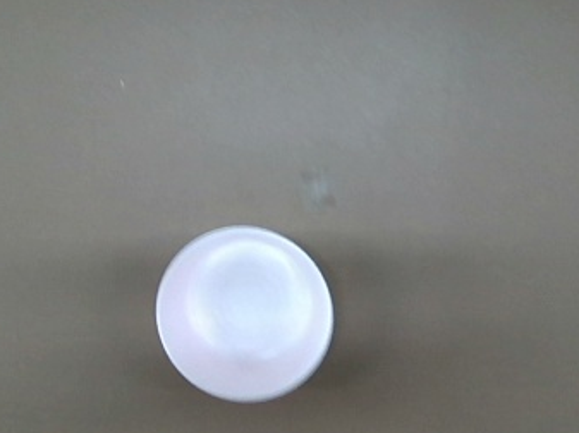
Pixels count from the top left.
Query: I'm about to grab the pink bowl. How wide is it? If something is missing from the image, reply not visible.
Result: 0.126 metres
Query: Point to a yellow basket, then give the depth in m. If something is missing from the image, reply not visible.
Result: not visible
